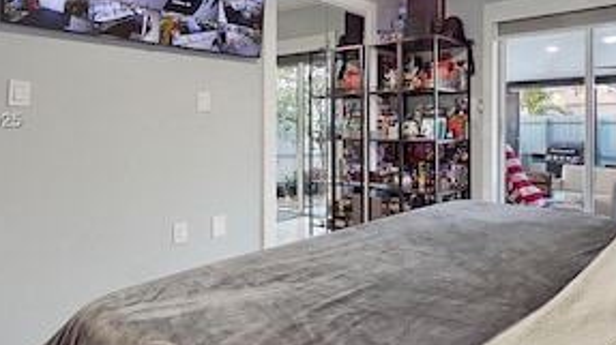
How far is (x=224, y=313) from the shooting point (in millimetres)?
1010

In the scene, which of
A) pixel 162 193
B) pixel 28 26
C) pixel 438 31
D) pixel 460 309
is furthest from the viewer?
pixel 438 31

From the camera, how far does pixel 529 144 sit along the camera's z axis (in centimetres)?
380

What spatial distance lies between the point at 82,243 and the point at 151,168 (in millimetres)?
463

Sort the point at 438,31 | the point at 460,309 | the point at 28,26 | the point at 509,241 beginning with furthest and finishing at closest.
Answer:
the point at 438,31 > the point at 28,26 > the point at 509,241 > the point at 460,309

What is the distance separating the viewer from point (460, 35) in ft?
11.7

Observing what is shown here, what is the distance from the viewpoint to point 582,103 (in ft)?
10.3

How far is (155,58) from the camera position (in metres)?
2.81

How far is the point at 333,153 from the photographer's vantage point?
4.30 m

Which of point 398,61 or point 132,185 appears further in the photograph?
point 398,61

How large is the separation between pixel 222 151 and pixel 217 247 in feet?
1.92

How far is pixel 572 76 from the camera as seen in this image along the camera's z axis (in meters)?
3.27

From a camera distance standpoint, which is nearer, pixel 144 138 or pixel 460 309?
pixel 460 309

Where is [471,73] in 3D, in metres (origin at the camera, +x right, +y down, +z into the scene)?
(1.35, -0.81, 3.55)

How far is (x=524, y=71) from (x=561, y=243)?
2.71 m

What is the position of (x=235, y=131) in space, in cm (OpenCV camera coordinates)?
(-39, -28, 314)

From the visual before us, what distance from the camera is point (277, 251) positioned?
145cm

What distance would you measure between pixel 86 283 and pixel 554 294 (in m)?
2.35

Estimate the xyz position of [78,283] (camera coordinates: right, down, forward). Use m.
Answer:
(-1.00, 0.50, 2.69)

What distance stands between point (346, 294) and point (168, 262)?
207cm

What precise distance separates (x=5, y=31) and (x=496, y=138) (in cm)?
299

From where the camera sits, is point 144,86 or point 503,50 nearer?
point 144,86

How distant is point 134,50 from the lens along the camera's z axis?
8.99ft
